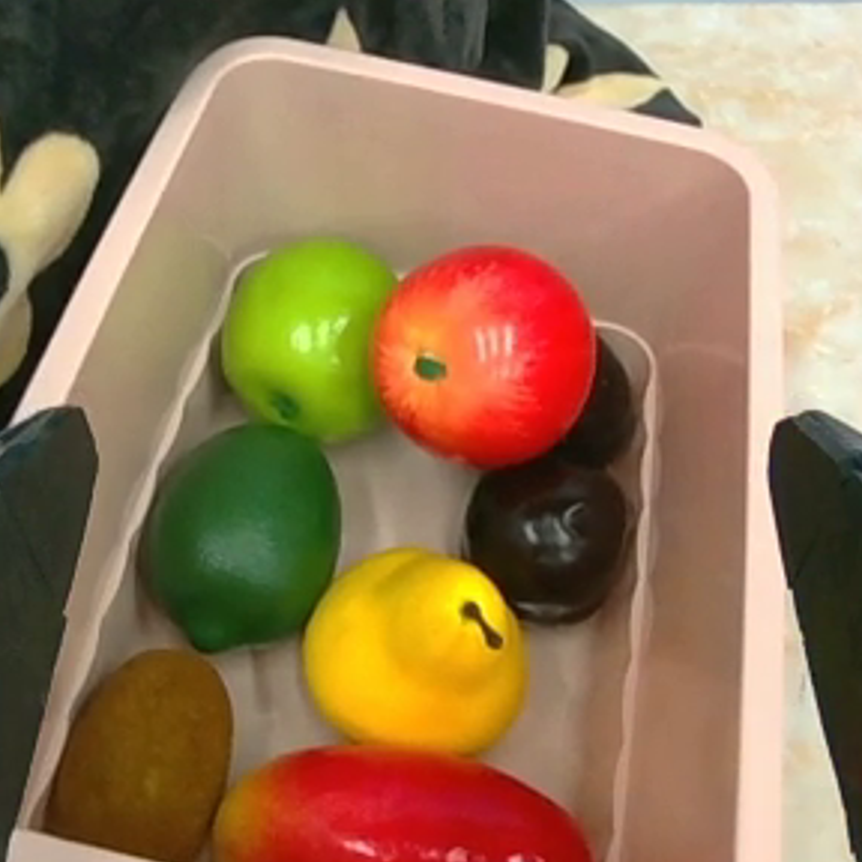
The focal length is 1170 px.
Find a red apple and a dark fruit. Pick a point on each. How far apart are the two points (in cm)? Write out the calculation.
Red apple: at (486, 336), depth: about 39.1 cm
Dark fruit: at (546, 522), depth: about 41.7 cm
Difference in the image plane: about 7.1 cm
Depth difference = 41.7 - 39.1 = 2.6 cm
Distance = sqrt(difference in the image plane^2 + depth difference^2) = sqrt(7.1^2 + 2.6^2) = 7.6 cm
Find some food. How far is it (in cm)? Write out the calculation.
Position in the image: (414, 642)
Edges: (307, 634), (524, 661)
Apparent span = sqrt((524 - 307)^2 + (661 - 634)^2) = 219 px
Physical span: about 7.4 cm
Distance from the camera = focal length * physical span / apparent span = 1170 * 7.4 / 219 = 39.5 cm
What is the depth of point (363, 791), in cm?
34.4
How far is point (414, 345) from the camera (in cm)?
39.8
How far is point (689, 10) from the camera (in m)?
0.716
